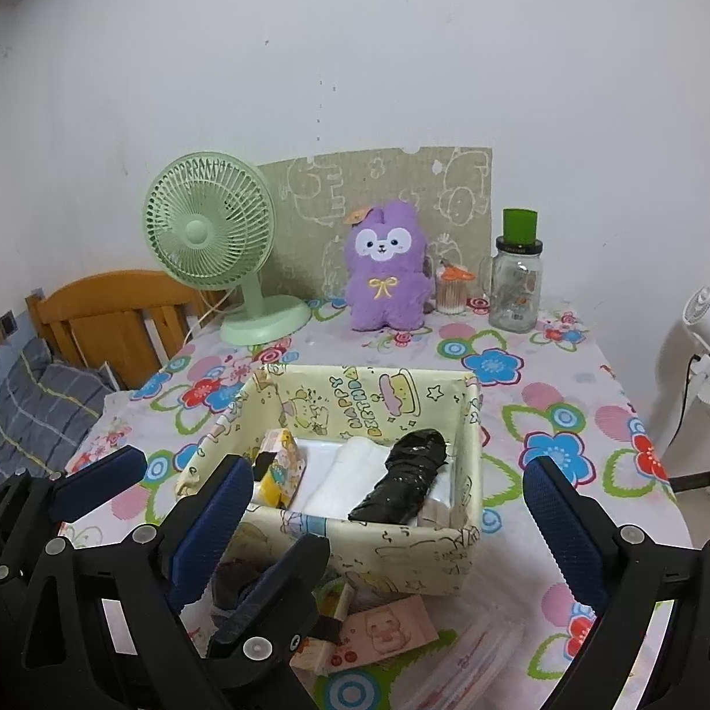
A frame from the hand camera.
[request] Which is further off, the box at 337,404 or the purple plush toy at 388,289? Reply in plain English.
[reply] That would be the purple plush toy.
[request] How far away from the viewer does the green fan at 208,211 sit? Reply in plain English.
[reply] 41.3 cm or so.
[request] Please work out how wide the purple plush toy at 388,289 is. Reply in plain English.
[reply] Maybe 12.6 cm.
